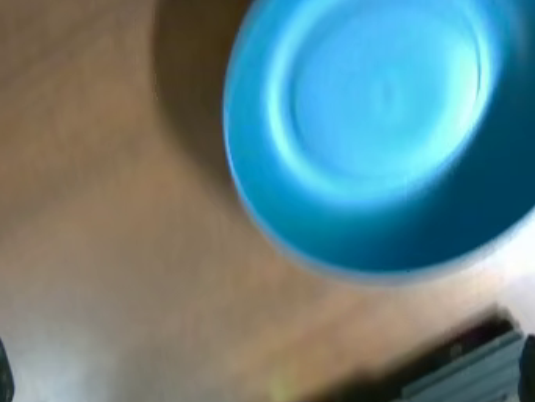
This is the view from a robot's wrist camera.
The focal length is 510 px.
The camera is separated from the round blue bowl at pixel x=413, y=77 by 300 millimeters.
The lateral move that lines the hand up with the round blue bowl is 92 millimeters right.
